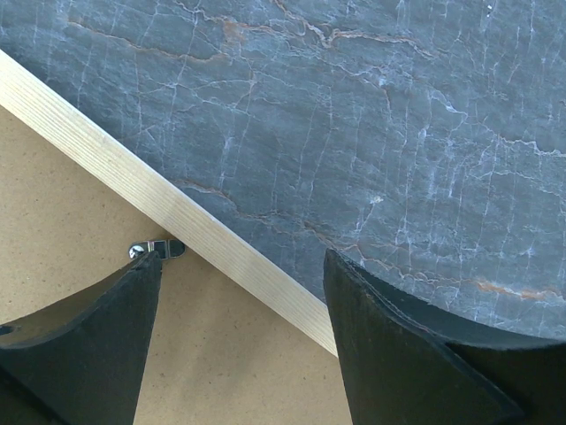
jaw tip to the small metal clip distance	1.2 in.
